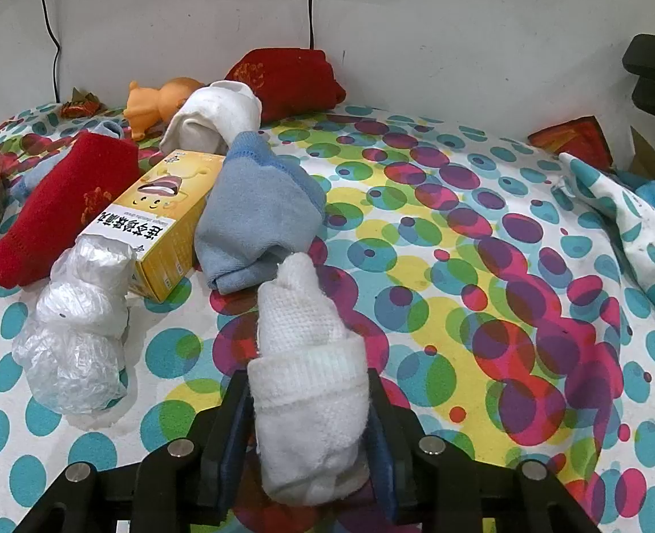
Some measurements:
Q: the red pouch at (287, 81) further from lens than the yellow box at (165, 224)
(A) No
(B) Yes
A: B
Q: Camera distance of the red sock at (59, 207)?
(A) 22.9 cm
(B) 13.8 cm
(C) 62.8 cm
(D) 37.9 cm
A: B
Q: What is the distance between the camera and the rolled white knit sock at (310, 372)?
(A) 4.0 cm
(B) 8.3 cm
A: B
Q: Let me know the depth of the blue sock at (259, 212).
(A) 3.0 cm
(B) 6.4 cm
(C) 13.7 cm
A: C
